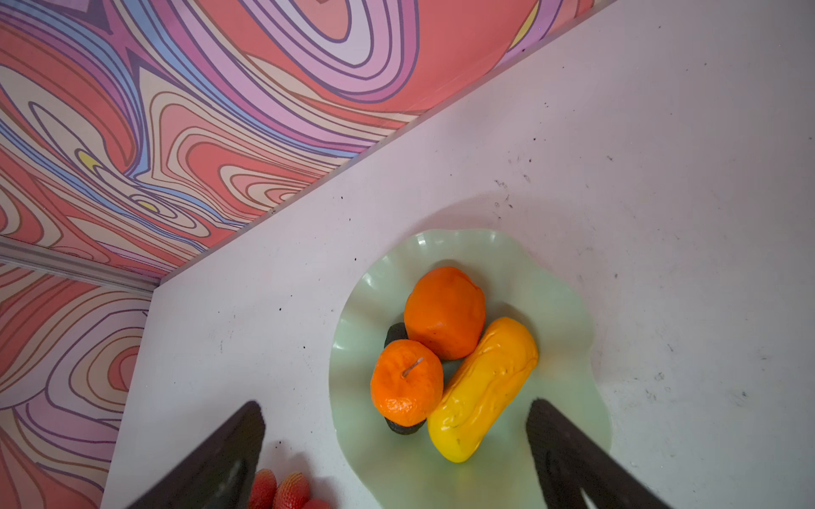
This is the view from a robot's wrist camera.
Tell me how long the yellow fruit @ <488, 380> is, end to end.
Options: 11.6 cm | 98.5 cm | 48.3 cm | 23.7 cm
11.6 cm
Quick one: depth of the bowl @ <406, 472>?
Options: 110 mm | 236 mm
236 mm
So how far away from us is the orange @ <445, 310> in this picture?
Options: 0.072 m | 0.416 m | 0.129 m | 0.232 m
0.232 m
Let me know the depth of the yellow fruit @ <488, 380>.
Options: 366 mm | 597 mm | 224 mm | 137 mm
224 mm
